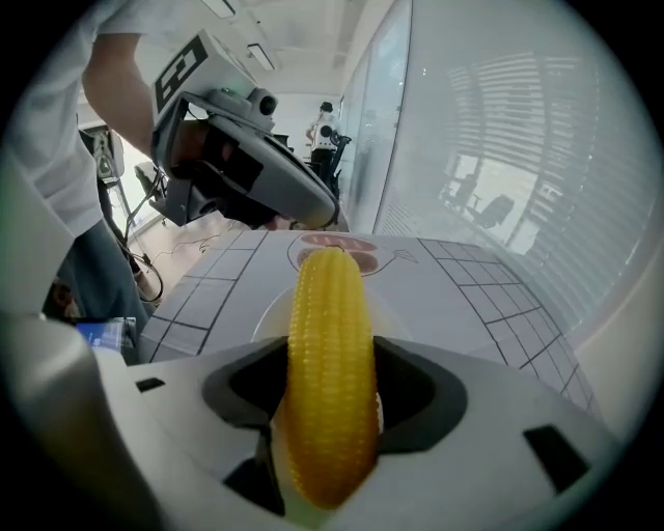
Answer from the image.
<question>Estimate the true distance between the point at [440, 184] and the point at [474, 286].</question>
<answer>477 millimeters.</answer>
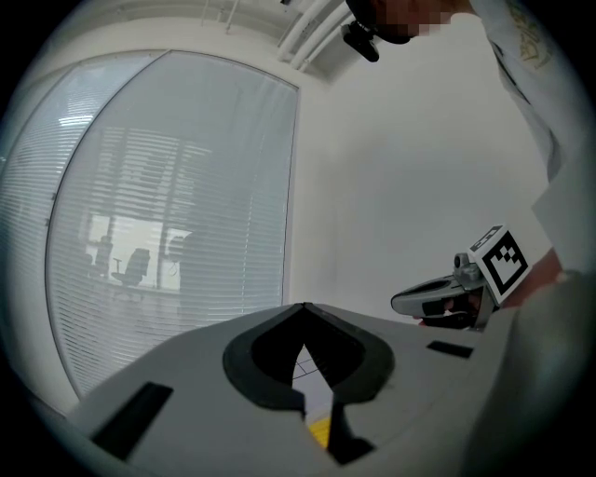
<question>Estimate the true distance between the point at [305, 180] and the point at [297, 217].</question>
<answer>208 millimeters.</answer>
